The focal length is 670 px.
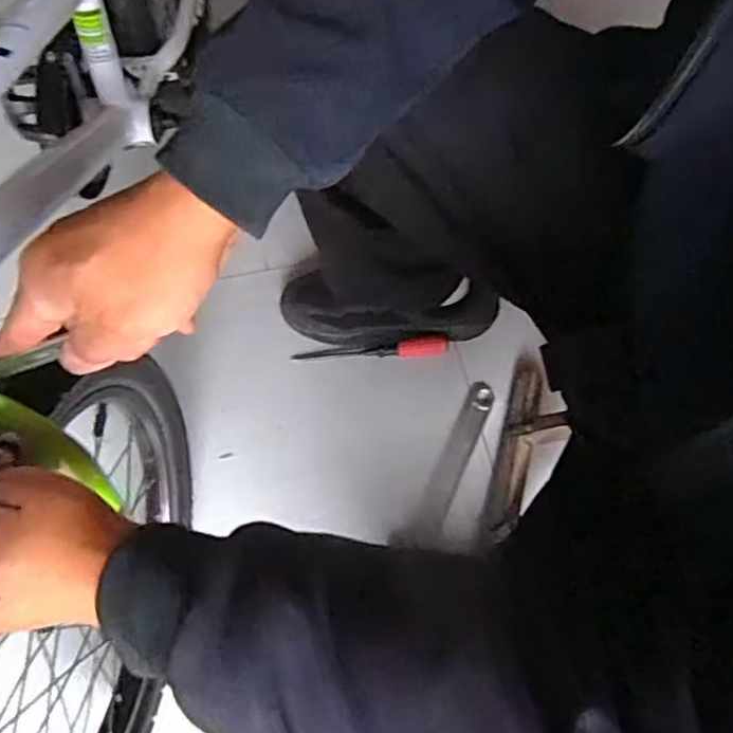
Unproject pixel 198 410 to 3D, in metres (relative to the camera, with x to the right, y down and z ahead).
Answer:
(-0.209, 0.055, 0.838)

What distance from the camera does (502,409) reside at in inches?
33.91

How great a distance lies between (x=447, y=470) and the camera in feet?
2.762

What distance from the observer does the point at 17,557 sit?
0.295 metres

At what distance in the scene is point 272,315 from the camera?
2.891 feet

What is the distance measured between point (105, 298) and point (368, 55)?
165 mm

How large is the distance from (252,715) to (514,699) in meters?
0.102

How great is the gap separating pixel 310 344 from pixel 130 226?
1.876ft

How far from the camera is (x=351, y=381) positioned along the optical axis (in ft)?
2.879

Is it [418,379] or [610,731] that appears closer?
[610,731]

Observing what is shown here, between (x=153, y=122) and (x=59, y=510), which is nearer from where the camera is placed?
(x=59, y=510)

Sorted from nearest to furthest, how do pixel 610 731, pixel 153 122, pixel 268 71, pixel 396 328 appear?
pixel 610 731, pixel 268 71, pixel 153 122, pixel 396 328

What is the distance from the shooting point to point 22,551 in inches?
11.66

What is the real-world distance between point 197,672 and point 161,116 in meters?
0.565

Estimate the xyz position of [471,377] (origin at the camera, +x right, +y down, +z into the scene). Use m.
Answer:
(0.136, 0.014, 0.879)

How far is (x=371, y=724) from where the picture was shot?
0.813 feet

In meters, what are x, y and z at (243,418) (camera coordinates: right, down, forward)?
(-0.154, 0.065, 0.849)

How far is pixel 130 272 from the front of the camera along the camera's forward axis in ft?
1.023

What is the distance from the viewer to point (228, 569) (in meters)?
0.298

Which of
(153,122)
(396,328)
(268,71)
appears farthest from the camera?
(396,328)

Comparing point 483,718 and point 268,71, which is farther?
point 268,71

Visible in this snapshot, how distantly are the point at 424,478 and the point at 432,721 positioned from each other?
1.963 ft

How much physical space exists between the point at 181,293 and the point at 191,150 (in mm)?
67
